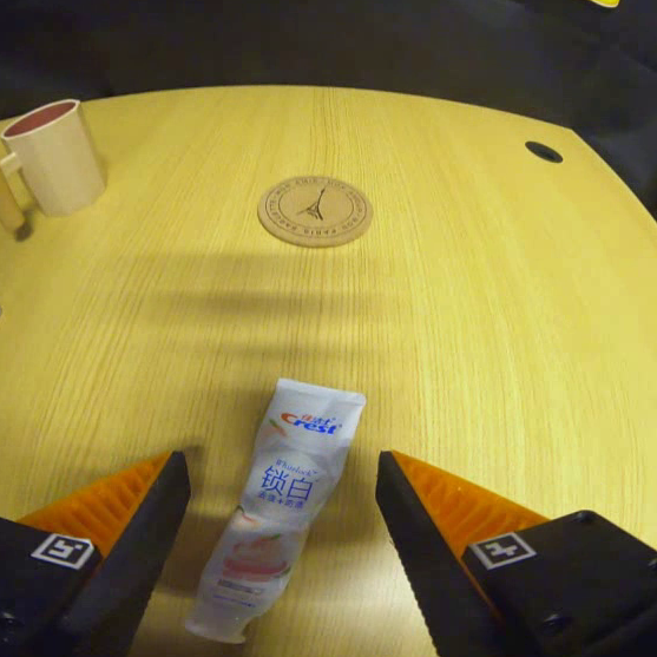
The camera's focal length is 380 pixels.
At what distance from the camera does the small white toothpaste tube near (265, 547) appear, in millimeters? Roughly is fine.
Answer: It's about 133 mm away.
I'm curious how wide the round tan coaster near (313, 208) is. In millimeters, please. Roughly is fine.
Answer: 95 mm
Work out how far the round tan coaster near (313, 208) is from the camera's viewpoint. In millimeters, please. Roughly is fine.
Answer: 312 mm, roughly.
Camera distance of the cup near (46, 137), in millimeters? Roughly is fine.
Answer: 244 mm, roughly.
